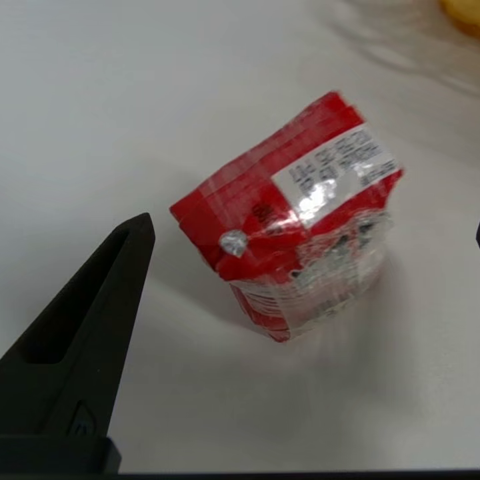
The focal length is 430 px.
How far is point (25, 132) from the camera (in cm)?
21.3
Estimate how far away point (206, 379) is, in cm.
16.4
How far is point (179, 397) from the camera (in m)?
0.163
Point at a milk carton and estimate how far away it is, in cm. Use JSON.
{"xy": [293, 220], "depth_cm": 9.2}
